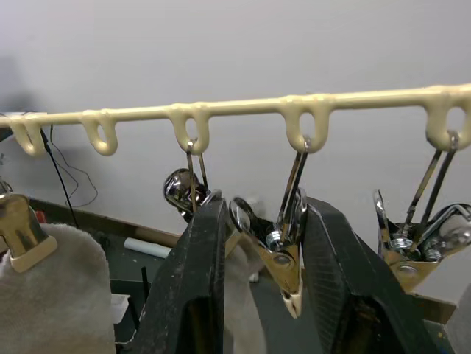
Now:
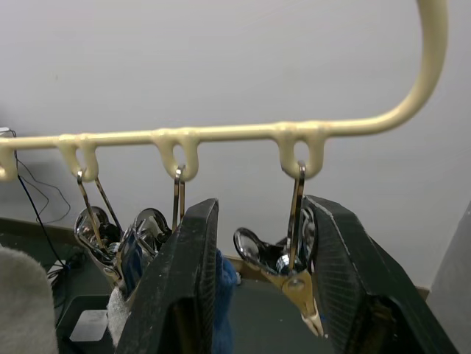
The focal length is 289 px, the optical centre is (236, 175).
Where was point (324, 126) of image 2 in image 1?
moved
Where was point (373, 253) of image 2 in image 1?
on the gripper
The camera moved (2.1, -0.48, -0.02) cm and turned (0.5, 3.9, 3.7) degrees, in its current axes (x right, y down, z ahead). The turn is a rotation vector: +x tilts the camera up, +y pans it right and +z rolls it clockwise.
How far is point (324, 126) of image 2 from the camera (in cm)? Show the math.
Same point in image 1: it moved, so can't triangulate
Depth by eye ≈ 11.4 cm
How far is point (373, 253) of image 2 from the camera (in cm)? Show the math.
Same point in image 1: it moves with the camera, so can't triangulate
Depth by eye ≈ 6.7 cm
